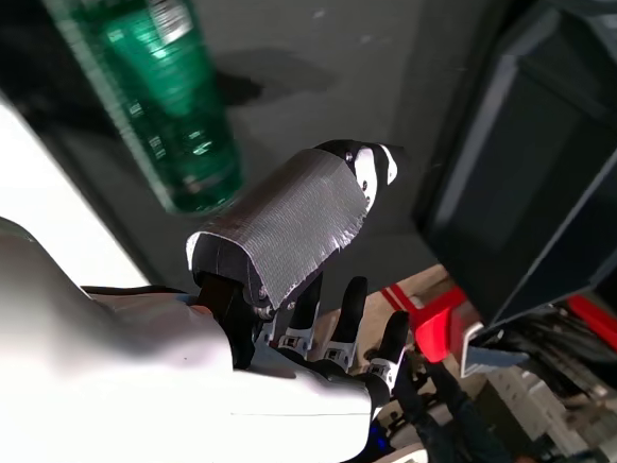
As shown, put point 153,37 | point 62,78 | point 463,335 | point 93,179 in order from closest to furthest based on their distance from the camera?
1. point 153,37
2. point 62,78
3. point 93,179
4. point 463,335

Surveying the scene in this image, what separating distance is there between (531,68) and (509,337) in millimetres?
1082

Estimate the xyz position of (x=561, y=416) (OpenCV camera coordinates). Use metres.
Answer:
(1.745, 1.280, 2.760)

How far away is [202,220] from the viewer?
11.55 inches

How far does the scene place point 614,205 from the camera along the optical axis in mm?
350

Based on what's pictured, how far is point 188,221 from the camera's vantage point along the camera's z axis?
0.290 metres

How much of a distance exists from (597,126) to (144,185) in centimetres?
26.8

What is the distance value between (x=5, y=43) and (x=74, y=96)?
0.105ft

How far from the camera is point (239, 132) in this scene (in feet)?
0.843

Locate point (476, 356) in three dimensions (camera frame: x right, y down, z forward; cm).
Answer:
(53.7, 39.9, 130.1)

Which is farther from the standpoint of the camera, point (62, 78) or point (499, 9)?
point (499, 9)

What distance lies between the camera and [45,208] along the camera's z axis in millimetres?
239

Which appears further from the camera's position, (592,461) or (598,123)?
(592,461)

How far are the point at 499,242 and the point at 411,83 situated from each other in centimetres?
14.3

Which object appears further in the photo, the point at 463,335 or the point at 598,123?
the point at 463,335

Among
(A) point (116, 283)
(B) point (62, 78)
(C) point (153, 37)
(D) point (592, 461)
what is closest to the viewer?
(C) point (153, 37)

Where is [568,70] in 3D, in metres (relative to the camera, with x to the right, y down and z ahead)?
(0.155, -0.096, 0.244)

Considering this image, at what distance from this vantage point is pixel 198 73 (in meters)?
0.178

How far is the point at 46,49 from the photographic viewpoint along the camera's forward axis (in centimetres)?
18.7

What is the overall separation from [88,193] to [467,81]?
268 millimetres

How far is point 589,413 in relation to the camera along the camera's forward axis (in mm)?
2736

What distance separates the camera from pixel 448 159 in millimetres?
356

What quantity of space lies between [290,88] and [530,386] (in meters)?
3.242
